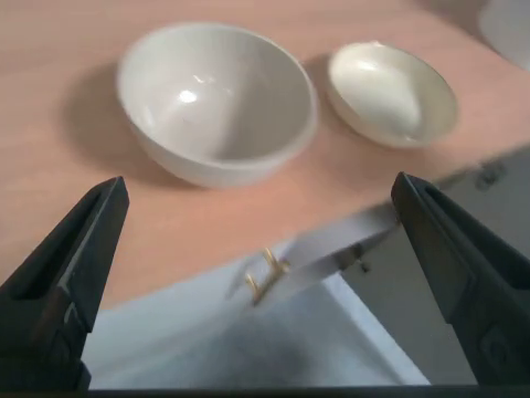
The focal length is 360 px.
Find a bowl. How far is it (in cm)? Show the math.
Position in the image: (392, 97)
Opposite edges: (328, 65), (452, 127)
Size in pixels = √((452 - 328)² + (127 - 65)²) = 139 px
Physical size ≈ 14.3 cm
Depth = focal length × physical size / size in pixels = 360 × 14.3 / 139 = 37.0 cm
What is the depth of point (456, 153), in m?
0.400
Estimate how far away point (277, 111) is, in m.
0.307
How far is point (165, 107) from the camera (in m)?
0.311
